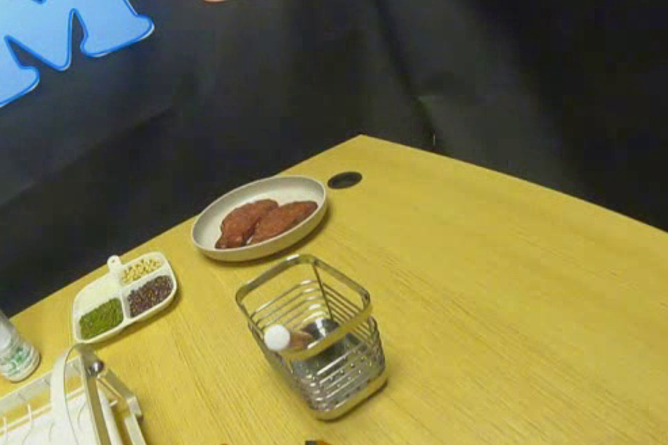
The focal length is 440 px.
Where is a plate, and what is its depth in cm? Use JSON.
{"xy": [286, 187], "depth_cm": 64.2}
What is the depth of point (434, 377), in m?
0.302
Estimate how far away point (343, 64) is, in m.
0.902
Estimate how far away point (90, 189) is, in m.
0.767
